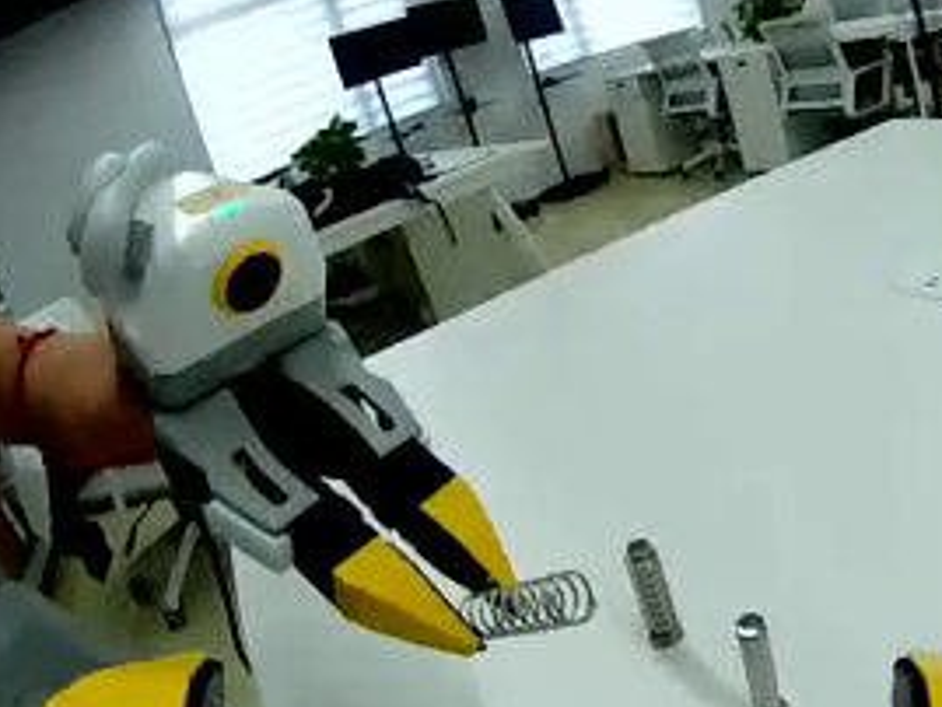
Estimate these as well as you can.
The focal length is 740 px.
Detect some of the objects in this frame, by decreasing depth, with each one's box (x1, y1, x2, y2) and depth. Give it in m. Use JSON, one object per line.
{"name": "black monitor", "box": [329, 18, 434, 88], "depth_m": 4.256}
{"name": "gray office chair", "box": [760, 18, 889, 119], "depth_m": 3.540}
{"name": "green plant", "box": [294, 119, 364, 186], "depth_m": 3.060}

